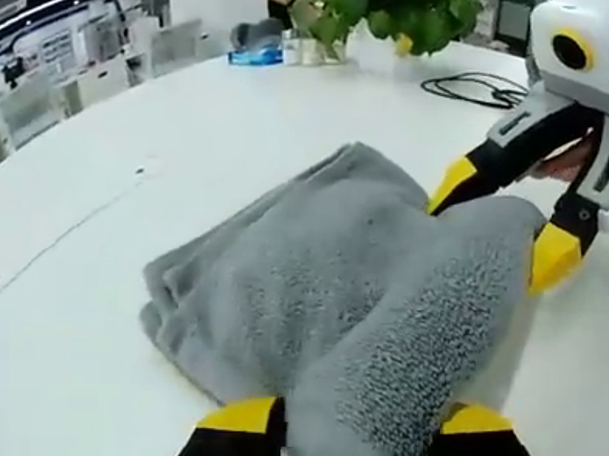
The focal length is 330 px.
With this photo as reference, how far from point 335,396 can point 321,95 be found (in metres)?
0.47

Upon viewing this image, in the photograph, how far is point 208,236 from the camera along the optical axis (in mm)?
184

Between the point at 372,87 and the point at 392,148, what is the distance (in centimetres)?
25.3

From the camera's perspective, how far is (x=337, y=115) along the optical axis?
0.41 meters

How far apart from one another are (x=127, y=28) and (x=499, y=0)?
5.94 meters

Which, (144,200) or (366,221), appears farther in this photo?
(144,200)

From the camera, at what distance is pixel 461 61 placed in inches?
32.88

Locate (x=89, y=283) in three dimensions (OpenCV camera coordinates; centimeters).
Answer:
(-16.3, 3.6, 20.4)

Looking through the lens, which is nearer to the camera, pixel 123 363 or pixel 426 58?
pixel 123 363

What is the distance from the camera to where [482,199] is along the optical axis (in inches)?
6.37

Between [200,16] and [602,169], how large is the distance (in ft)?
11.14

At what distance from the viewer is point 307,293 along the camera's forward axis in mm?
134

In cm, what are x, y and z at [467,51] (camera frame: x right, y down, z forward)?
(60.3, -72.0, 105.5)

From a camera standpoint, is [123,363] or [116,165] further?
[116,165]

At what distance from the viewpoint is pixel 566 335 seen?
0.14 meters

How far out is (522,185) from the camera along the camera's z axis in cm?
26.7

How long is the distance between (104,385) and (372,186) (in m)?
0.19

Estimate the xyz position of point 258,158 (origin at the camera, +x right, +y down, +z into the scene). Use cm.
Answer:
(-4.8, -6.8, 32.3)

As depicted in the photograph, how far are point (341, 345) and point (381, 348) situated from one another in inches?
0.65

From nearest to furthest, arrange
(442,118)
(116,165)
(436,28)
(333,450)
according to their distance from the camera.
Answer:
(333,450) < (116,165) < (442,118) < (436,28)

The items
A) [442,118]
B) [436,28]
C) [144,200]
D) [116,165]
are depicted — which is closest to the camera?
[144,200]

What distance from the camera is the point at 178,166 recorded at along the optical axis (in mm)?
327

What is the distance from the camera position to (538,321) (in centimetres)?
15.0
